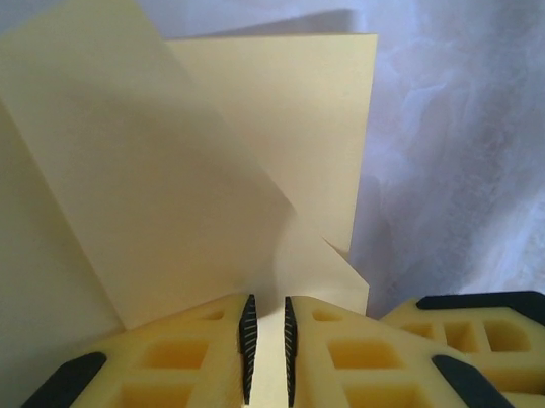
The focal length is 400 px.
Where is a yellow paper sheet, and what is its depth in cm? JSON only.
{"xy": [180, 221], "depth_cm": 7.4}
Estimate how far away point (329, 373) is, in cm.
5.9
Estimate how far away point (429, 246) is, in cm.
14.7
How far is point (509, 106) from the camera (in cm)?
15.7
